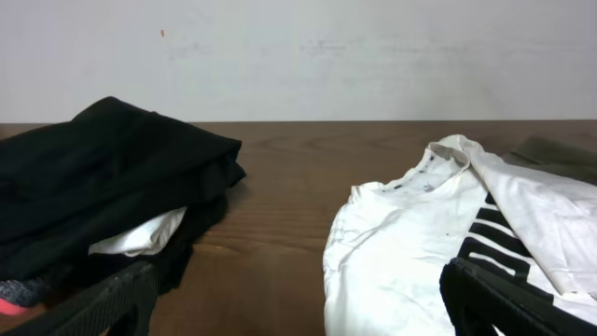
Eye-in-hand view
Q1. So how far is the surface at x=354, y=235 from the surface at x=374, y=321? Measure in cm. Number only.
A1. 10.4

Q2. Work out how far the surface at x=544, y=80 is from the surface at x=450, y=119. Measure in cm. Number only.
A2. 19.0

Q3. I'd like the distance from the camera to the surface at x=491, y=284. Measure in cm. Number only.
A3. 7.6

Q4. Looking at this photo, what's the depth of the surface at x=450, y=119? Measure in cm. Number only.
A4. 62.5

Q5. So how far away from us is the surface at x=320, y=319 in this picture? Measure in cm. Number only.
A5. 25.5

